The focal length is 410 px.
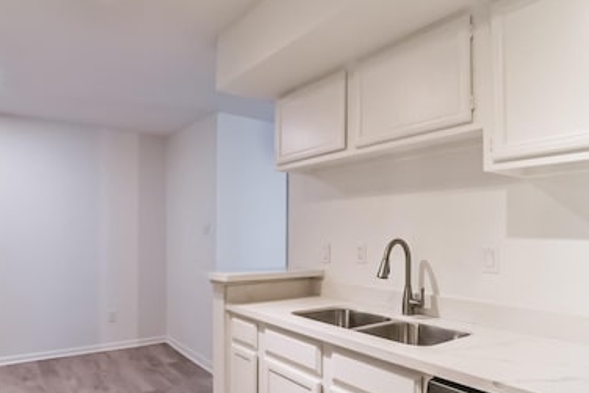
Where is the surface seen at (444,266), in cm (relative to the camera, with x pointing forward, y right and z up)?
(205, 69, -34)

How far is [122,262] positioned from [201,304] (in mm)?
1139

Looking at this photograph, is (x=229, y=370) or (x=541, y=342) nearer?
(x=541, y=342)

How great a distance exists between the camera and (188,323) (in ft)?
13.7

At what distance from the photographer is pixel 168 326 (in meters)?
4.61

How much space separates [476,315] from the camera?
1892 mm

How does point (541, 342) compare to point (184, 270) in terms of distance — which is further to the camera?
point (184, 270)

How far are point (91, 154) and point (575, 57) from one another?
164 inches

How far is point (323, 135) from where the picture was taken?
2.34m

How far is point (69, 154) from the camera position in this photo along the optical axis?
415 centimetres

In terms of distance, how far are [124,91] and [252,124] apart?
1.34 meters

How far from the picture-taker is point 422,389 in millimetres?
1391

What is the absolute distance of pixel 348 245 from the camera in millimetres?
2517

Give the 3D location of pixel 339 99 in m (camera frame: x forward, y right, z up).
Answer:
(2.26, 0.21, 0.50)

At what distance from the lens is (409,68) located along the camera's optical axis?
6.39 feet

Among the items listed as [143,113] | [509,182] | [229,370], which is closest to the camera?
[509,182]

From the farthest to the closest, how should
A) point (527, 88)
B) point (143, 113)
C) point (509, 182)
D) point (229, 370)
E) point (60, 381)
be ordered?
1. point (143, 113)
2. point (60, 381)
3. point (229, 370)
4. point (509, 182)
5. point (527, 88)

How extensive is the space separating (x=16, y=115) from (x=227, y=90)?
2.64 m

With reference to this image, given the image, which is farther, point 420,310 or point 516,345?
point 420,310

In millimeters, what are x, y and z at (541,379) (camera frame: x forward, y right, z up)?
(1217, 682, -521)

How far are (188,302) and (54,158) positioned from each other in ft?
6.73

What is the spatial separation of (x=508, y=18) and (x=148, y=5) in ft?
5.39

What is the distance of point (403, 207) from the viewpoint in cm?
226
